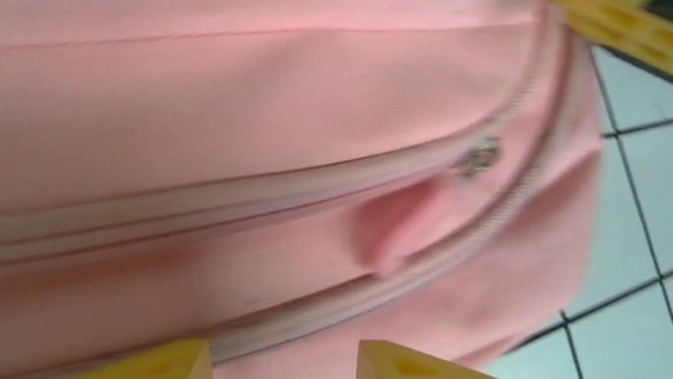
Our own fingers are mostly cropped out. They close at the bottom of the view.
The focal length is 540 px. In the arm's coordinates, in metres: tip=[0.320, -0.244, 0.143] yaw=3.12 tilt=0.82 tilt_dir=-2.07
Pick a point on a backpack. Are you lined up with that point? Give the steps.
Backpack: at (259, 110)
Going straight down, the gripper lands at: (247, 356)
Error right in the picture: about -0.004 m
Error up in the picture: about 0.048 m
Picture right, in the arm's axes = (cos(yaw), sin(yaw)) = (cos(3.12), sin(3.12)) = (-1.000, 0.022)
Picture up, in the arm's axes = (-sin(yaw), cos(yaw)) = (-0.022, -1.000)
Move = error right * picture right + error up * picture up = -0.004 * (-1.000, 0.022) + 0.048 * (-0.022, -1.000) = (0.003, -0.048) m
Target = tip + move = (0.320, -0.244) + (0.003, -0.048) = (0.323, -0.292) m
Distance to move = sqrt(0.003^2 + (-0.048)^2) = 0.048 m
Lined up (within 0.02 m)? 0.048 >= 0.02, so no
